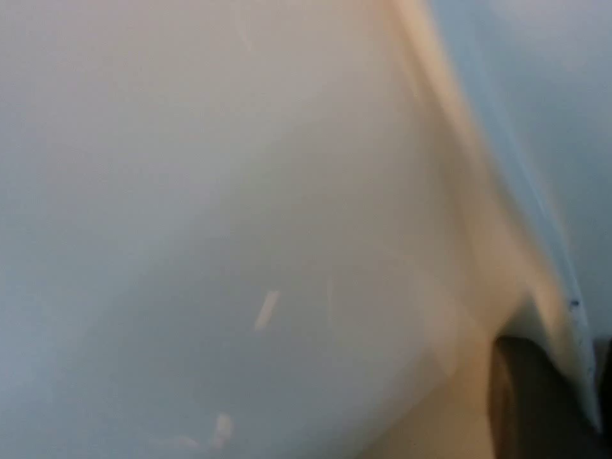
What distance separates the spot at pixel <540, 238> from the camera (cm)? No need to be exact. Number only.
10

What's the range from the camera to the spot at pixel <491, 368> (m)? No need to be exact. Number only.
0.11

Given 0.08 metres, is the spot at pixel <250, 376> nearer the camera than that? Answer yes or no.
no

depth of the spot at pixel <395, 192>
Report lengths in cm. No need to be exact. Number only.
10

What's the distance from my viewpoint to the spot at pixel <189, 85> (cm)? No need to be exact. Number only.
9

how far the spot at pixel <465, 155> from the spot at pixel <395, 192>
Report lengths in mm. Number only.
13

